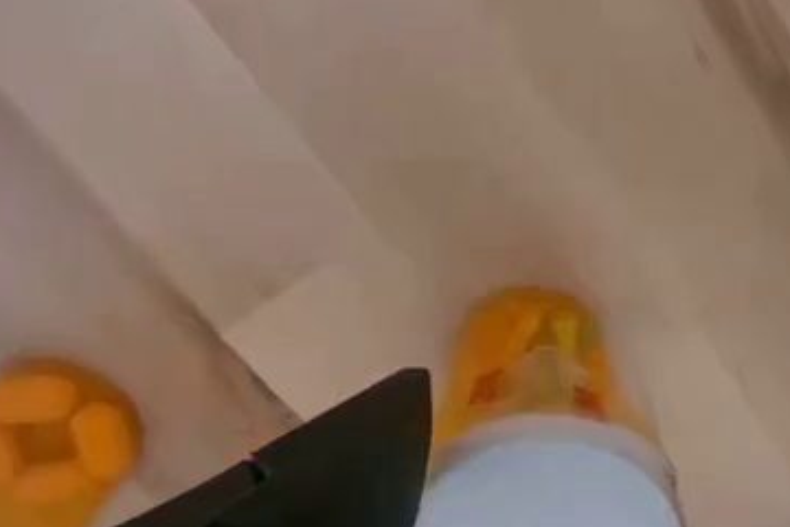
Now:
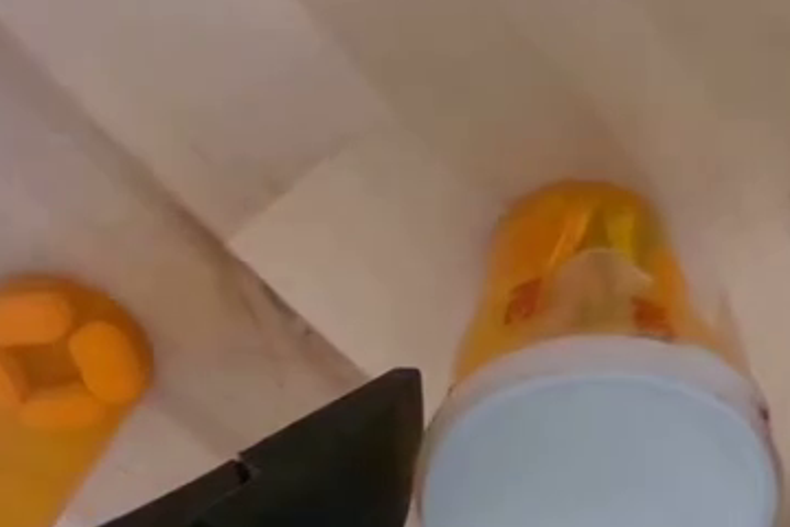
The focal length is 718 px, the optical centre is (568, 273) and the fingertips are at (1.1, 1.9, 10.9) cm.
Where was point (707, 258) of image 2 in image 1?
[634, 360]
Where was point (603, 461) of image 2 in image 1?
[544, 517]
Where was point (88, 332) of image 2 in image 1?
[89, 412]
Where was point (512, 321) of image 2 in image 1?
[475, 403]
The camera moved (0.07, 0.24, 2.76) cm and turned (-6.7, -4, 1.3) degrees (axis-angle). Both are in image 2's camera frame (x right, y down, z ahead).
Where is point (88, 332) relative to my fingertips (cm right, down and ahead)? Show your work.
In image 1: (89, 412)
Lens distortion: small
Corrected for the turn = (89, 412) rotated by (6.7, 4, -1.3) degrees = (167, 332)
Disparity in x = 167 - 88 = 79 px
Pixels from centre = 167 - 568 = -401 px
Depth = (focal length · move right - pixels from centre · move ahead) / disparity = (718 · 0.07 - (-401) · 2.76) / 79 = (50.26 - (-1106.76)) / 79 = 1157.02 / 79 = 14.6 cm
Right of the camera = (x - centre x) · depth / focal length = (88 - 568) · 14.6 / 718 = -9.8 cm
Down from the camera = (y - centre y) · depth / focal length = (332 - 273) · 14.6 / 718 = 1.2 cm
From the fingertips = (right, down, depth) - fingertips = (-9.8, 1.2, 14.6) - (1.1, 1.9, 10.9) = (-10.9, -0.7, 3.7) cm
Would closing now pinch that exact spot? no
